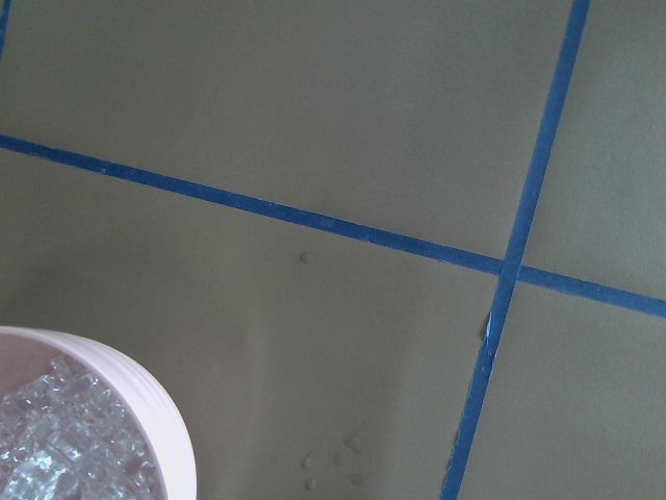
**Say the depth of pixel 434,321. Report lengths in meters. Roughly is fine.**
0.31 meters

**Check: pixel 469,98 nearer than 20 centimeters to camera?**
No

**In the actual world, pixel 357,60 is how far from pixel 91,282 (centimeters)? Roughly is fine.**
24 centimeters

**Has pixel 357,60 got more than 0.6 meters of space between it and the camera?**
No

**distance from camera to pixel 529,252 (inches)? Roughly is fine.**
12 inches

